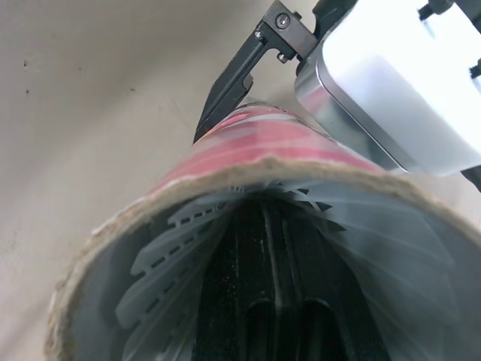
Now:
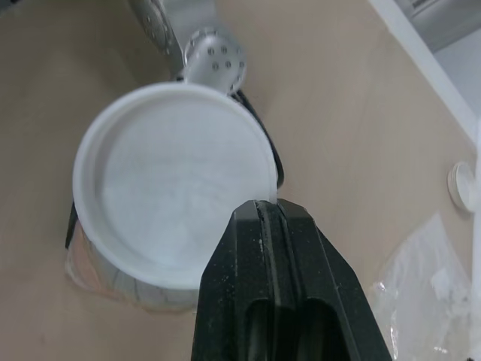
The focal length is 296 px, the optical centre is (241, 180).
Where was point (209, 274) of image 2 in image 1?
on the gripper
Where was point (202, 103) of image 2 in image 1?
moved
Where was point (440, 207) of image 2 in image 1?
out of view
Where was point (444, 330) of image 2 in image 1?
out of view
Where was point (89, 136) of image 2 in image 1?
moved
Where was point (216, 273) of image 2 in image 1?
on the gripper
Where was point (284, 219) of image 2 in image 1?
on the gripper
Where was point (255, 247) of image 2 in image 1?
on the gripper
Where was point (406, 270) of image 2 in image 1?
out of view
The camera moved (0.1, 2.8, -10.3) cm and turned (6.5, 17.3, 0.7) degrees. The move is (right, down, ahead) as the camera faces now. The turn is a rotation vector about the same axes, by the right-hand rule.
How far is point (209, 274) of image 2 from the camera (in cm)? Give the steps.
Match in image 1: it moves with the camera, so can't triangulate
Estimated depth ≈ 6.2 cm
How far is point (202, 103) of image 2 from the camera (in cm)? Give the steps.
Match in image 1: it moved, so can't triangulate
Estimated depth ≈ 9.7 cm
